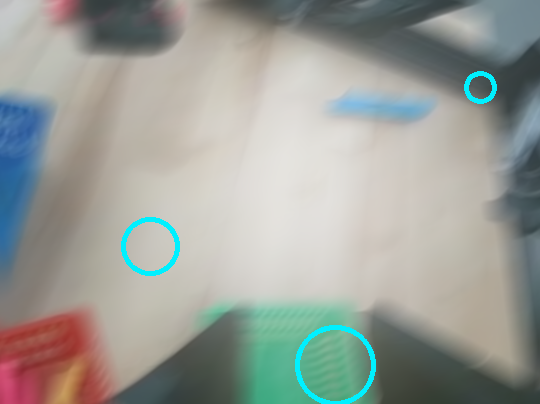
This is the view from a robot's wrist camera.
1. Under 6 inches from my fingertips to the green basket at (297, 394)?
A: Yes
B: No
B
